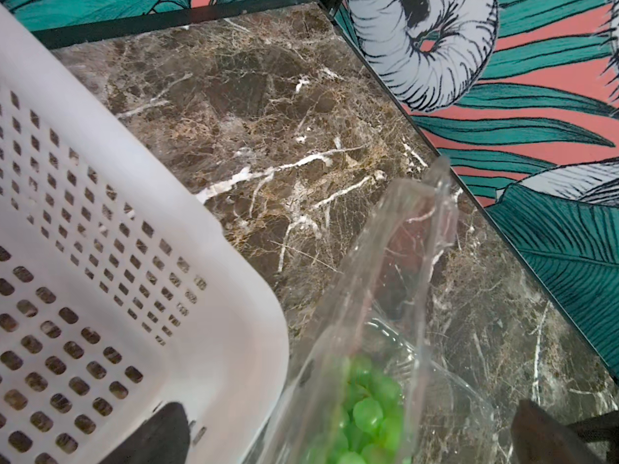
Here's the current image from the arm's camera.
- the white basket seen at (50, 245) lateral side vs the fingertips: left
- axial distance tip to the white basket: 10.0 cm
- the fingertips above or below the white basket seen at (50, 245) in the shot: below
